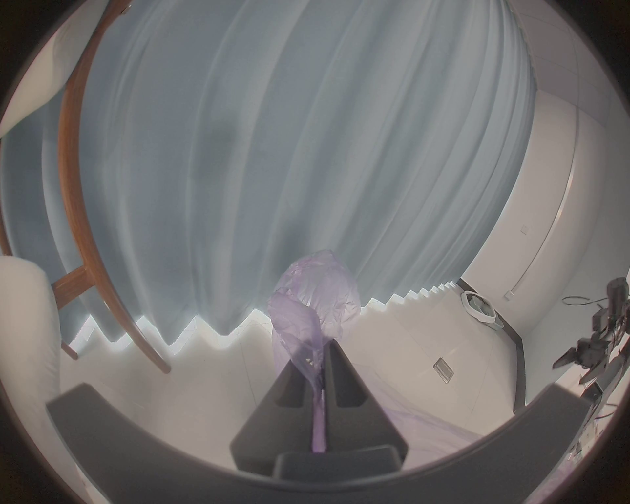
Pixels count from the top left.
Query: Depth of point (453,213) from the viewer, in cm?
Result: 64.8 cm
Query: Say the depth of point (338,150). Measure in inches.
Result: 11.8 in
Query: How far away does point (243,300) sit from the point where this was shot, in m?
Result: 0.447 m
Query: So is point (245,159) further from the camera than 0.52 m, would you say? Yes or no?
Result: no
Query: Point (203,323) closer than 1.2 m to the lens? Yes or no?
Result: yes
